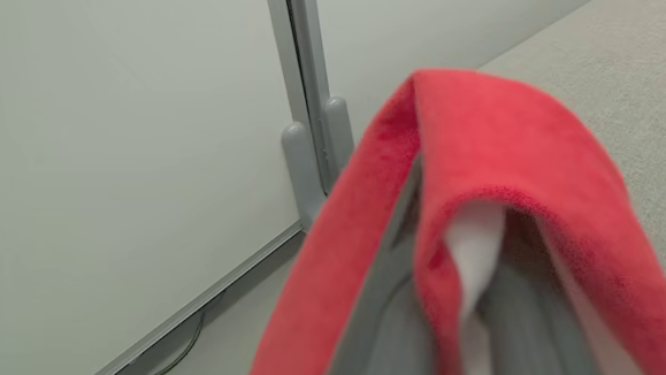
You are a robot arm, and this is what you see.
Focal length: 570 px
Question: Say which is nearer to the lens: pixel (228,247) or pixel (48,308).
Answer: pixel (48,308)

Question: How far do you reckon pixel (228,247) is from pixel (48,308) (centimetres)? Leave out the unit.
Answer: 21.2

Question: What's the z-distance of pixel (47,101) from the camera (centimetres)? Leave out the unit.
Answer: 58.2

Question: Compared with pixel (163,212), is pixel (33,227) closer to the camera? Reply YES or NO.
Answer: YES.

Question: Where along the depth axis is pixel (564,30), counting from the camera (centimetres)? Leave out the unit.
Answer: 68.6

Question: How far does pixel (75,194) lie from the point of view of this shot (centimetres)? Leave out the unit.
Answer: 64.0

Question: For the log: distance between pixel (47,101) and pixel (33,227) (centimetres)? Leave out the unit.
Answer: 12.7

